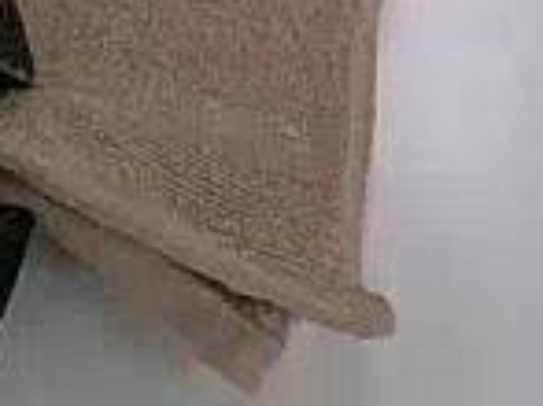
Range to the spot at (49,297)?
Roughly 205 mm.
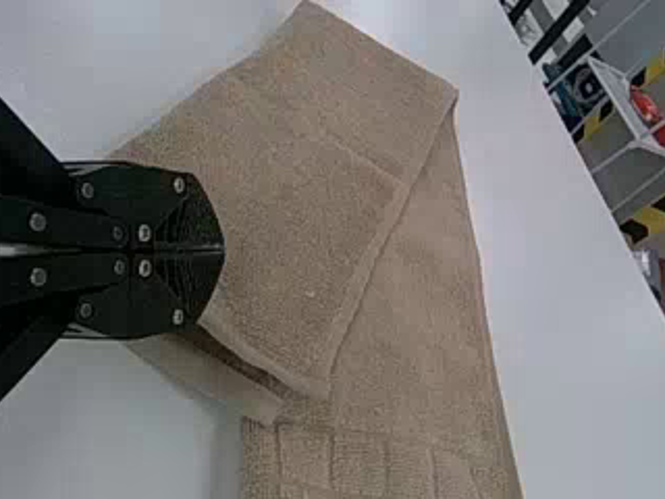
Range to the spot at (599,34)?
Roughly 2369 mm.
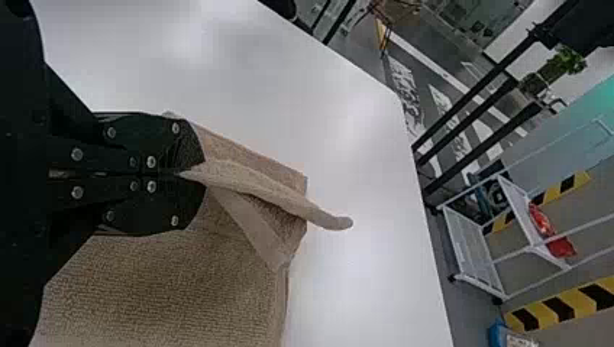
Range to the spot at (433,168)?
Roughly 2697 mm.
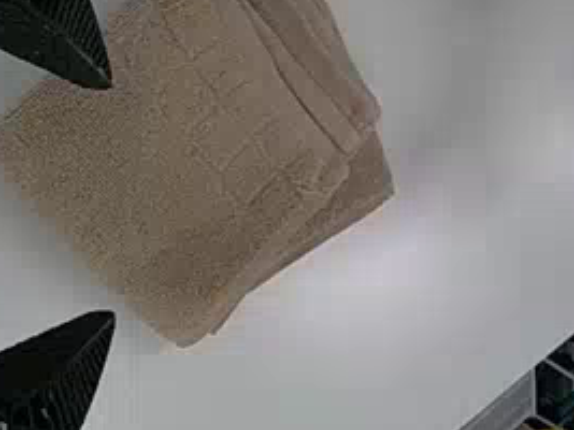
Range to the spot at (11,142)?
Roughly 243 mm.
